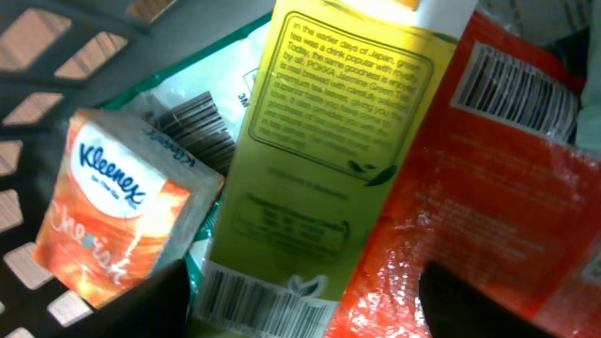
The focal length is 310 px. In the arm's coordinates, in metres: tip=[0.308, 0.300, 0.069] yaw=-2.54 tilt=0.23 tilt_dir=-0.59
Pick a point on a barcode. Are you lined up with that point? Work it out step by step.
Barcode: pixel (505, 92)
Going straight down, the gripper lands at: (299, 277)
Offset right in the picture ≈ 0.058 m
Offset up in the picture ≈ 0.057 m
Picture right, in the arm's axes = (cos(yaw), sin(yaw)) = (cos(-2.54), sin(-2.54)) = (-0.824, -0.566)
Picture up, in the arm's axes = (-sin(yaw), cos(yaw)) = (0.566, -0.824)
Move = offset right × picture right + offset up × picture up = 0.058 × (-0.824, -0.566) + 0.057 × (0.566, -0.824) = (-0.016, -0.080) m
Target = tip + move = (0.308, 0.300) + (-0.016, -0.080) = (0.292, 0.220) m
Distance to move = √((-0.016)² + (-0.080)²) = 0.082 m
Lined up (within 0.02 m)? 0.082 ≥ 0.02, so no
